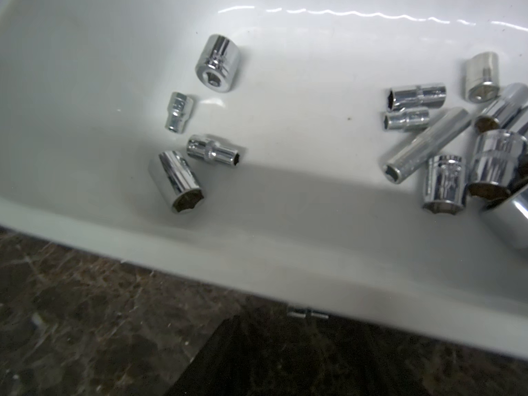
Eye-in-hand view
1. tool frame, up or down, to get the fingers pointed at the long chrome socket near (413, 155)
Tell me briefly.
Move up.
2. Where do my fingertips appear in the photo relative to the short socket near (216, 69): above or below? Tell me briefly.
The fingertips appear below the short socket near (216, 69) in the photo.
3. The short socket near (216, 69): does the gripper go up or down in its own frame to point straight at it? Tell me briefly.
You'd move up.
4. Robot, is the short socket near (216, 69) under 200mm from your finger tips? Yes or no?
yes
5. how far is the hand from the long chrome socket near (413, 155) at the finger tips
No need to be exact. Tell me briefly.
Close to 87mm.
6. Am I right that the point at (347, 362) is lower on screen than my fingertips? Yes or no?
Yes.
